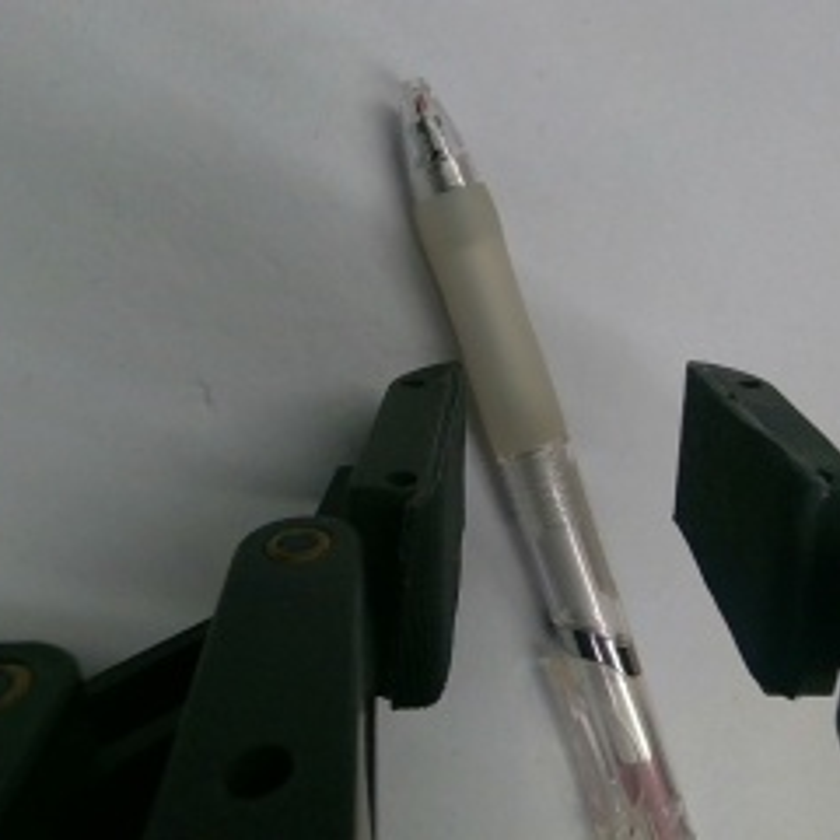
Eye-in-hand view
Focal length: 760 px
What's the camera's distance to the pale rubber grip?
113 mm
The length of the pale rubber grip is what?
38 mm
